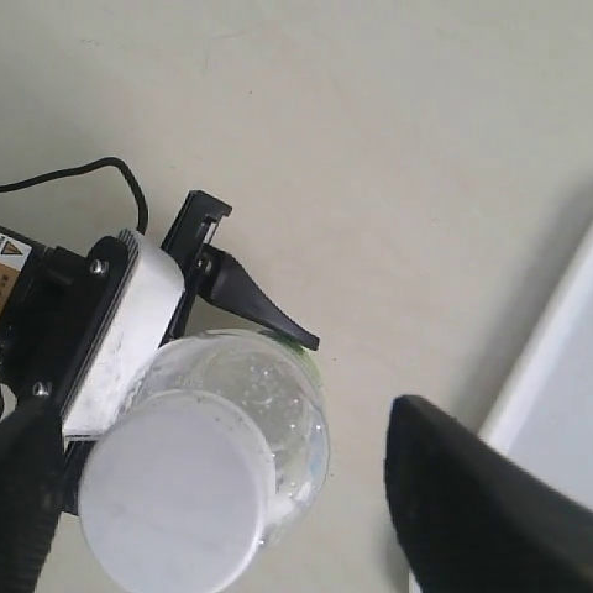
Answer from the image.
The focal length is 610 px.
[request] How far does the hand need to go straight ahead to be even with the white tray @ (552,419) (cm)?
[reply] 17.7 centimeters
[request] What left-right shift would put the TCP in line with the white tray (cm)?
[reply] right 17.8 centimeters
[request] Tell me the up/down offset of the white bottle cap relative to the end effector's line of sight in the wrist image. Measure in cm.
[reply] down 1.1 centimeters
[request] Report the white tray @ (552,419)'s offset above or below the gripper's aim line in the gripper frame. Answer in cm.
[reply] down 11.4 centimeters
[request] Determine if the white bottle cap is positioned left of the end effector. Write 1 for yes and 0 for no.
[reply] 1
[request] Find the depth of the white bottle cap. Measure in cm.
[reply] 12.5 centimeters
